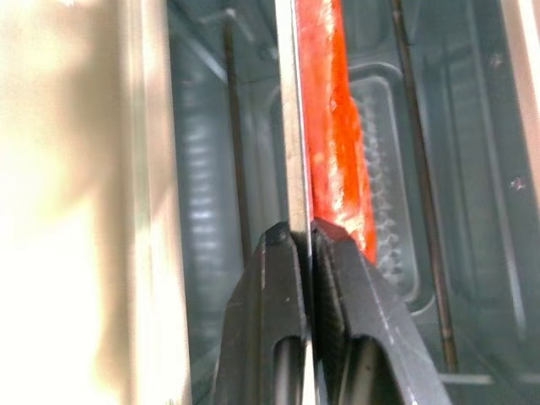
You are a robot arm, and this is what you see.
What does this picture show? A gripper is positioned over a bin-like container, with a thin upright strip between its fingers and a shiny elongated item beside it.
Which is farther from the spot the photo was taken from, the point seen at column 337, row 126 or point column 263, row 315? the point seen at column 337, row 126
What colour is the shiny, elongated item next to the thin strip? Orange-red
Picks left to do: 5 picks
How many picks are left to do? There are 5 picks left to do.
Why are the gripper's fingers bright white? The gripper's fingers are actually black, not white.
Can you tell how much farther the camera is from point column 314, row 83 than from point column 380, row 310? 4.2 cm
How far back from the lens is point column 322, row 62? 10.6 cm
